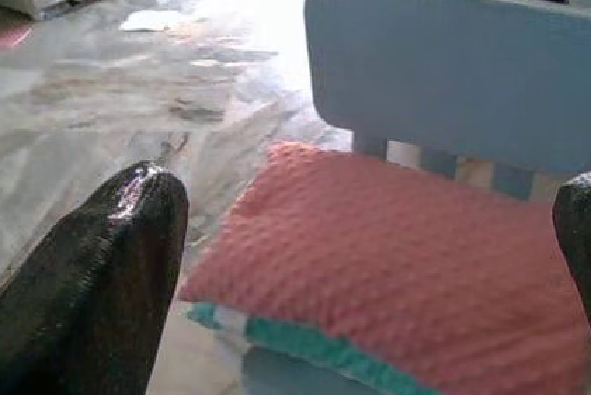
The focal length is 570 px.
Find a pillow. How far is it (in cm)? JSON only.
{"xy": [410, 286], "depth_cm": 54.5}
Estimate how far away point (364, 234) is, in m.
0.590
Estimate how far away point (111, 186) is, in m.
0.086
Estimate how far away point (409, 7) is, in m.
0.642
